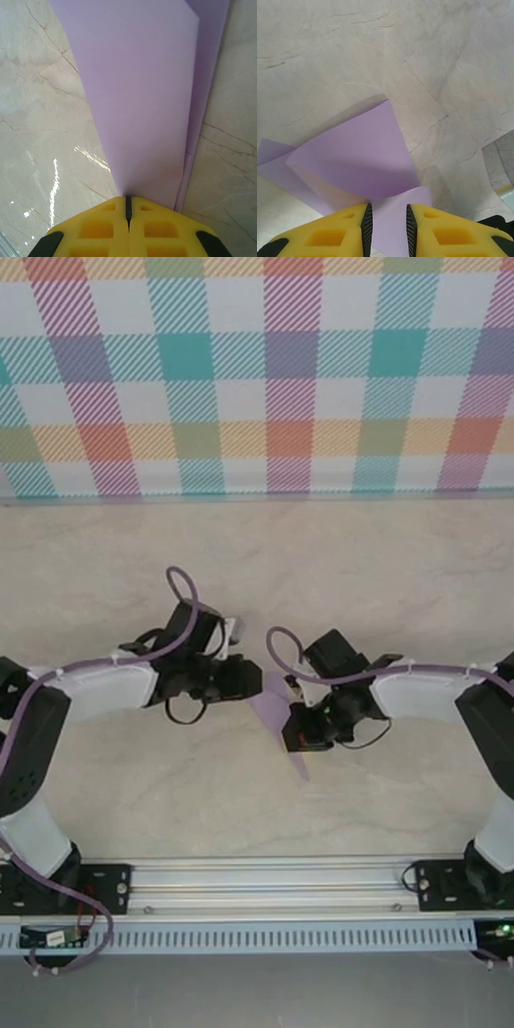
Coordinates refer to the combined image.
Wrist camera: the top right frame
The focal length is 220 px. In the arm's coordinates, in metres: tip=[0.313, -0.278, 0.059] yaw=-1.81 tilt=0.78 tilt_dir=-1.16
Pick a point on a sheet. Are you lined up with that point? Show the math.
Sheet: pixel (358, 160)
Going straight down, the gripper lands at: (354, 198)
Error right in the image ≈ 0.007 m
Error up in the image ≈ 0.019 m
Image right, in the arm's axes = (cos(yaw), sin(yaw)) = (cos(-1.81), sin(-1.81)) = (-0.237, -0.972)
Image up, in the arm's axes = (-sin(yaw), cos(yaw)) = (0.972, -0.237)
Move = error right * image right + error up * image up = 0.007 * (-0.237, -0.972) + 0.019 * (0.972, -0.237) = (0.017, -0.011) m
Goal = tip + move = (0.313, -0.278) + (0.017, -0.011) = (0.330, -0.289) m
Length of the move = sqrt(0.017^2 + (-0.011)^2) = 0.02025 m
Lined up (within 0.02 m)? 0.02025 >= 0.02, so no
